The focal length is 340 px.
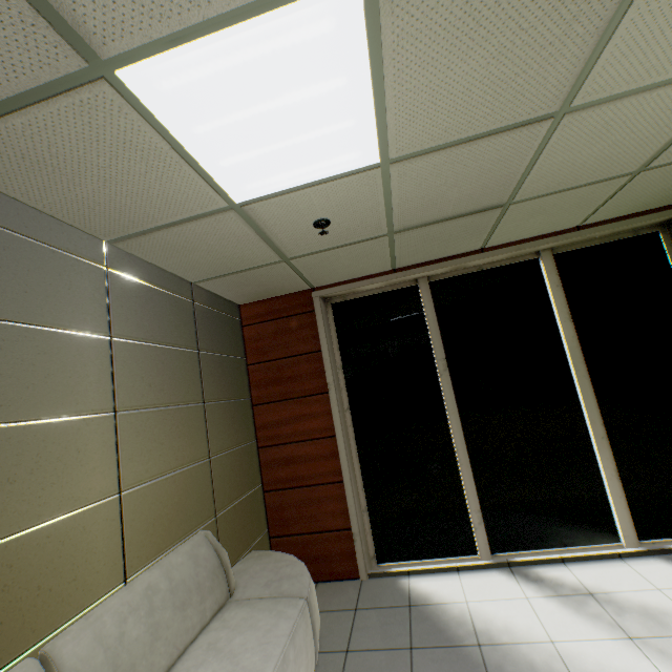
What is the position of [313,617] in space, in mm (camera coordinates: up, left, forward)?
(-2053, 164, 2447)

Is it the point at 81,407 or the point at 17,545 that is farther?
the point at 81,407

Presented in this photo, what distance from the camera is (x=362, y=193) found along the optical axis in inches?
91.7

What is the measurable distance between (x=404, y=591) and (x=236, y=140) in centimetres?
398

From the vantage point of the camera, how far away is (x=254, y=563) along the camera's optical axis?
117 inches

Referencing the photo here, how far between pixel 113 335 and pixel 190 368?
0.84 metres

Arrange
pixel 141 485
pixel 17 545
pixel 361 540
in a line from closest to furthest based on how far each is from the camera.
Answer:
pixel 17 545 → pixel 141 485 → pixel 361 540

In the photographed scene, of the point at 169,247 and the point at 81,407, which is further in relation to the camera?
the point at 169,247

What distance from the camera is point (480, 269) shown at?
3.96m

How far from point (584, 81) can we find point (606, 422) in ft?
10.7

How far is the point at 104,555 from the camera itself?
6.30 feet

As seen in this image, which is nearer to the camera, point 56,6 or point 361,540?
point 56,6

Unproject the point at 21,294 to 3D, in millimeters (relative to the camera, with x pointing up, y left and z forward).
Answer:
(218, 1653, 1766)

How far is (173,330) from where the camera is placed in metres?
2.93

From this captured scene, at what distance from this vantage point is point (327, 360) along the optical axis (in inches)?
157

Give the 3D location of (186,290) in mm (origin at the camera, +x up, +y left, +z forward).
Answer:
(441, 1444, 3242)

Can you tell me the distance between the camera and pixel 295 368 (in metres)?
4.07

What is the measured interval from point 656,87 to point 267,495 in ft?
15.1

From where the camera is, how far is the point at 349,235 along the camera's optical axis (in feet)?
9.57

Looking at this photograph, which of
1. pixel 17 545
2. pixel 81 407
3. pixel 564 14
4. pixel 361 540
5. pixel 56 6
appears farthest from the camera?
pixel 361 540

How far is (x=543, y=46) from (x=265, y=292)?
3.16 m

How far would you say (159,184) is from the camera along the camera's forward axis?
74.4 inches

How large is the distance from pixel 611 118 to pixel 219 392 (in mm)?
3703
